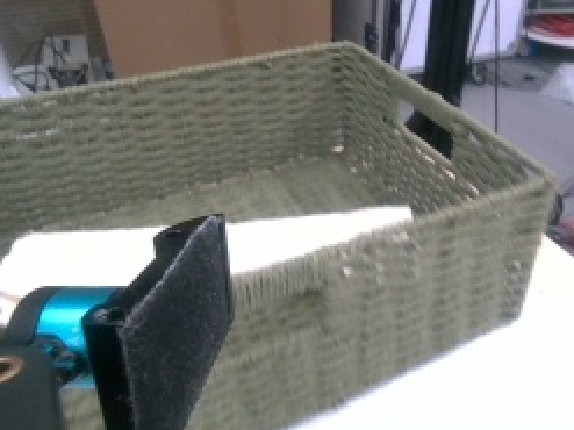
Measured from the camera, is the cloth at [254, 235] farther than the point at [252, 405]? yes
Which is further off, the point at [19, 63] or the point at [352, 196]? the point at [19, 63]
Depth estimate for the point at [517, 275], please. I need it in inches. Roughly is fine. 12 inches
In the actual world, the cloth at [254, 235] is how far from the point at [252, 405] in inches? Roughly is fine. 6 inches
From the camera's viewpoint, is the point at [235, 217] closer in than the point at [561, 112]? yes
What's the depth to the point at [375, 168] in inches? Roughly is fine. 19 inches
